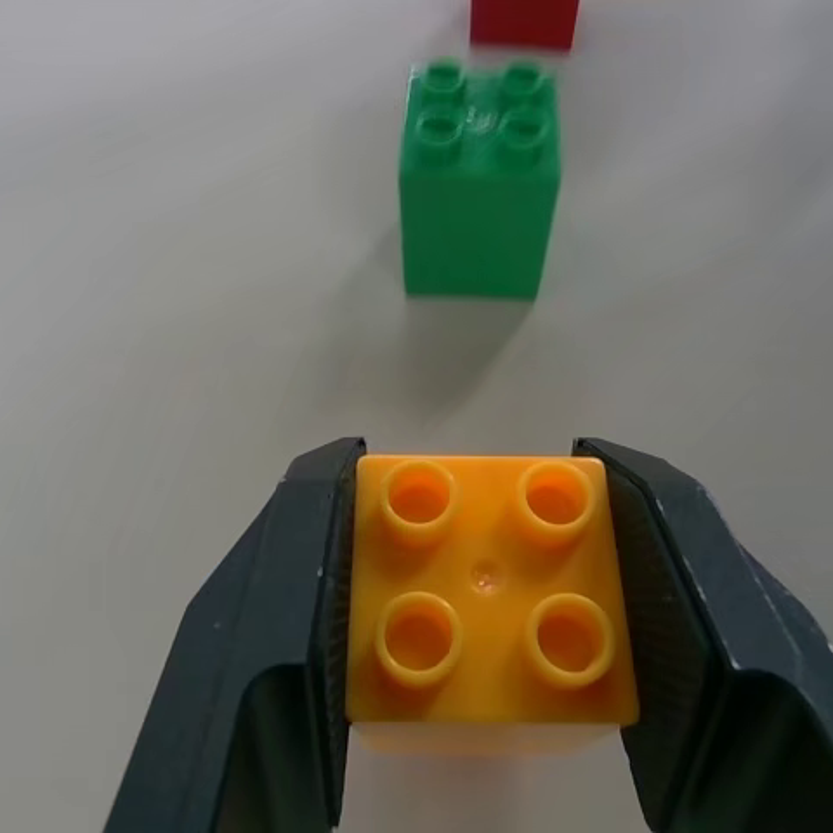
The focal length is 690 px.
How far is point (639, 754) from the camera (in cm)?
7.5
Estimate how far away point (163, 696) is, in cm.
5.9
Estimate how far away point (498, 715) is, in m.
0.07
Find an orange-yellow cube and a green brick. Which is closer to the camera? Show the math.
Orange-yellow cube: at (488, 616), depth ≈ 7.9 cm
Green brick: at (481, 148), depth ≈ 13.3 cm
Compare the depths: 7.9 < 13.3
Answer: orange-yellow cube
